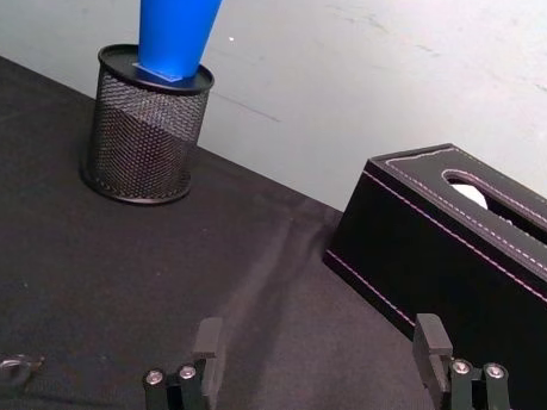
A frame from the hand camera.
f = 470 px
In this image, which is closer: point (533, 26) or point (163, 141)? Tell me briefly.
Answer:
Going with point (163, 141).
Out of point (535, 154) and point (72, 286), which one is the farther away? Answer in a sentence.
Answer:
It would be point (535, 154).
In this image, which is closer: point (411, 180) or point (171, 172)? Tell me briefly.
Answer:
Closer: point (411, 180)
Find the depth of point (472, 337). Use centimeters. Answer in a sentence.
Answer:
I'd say 29.0 centimeters.
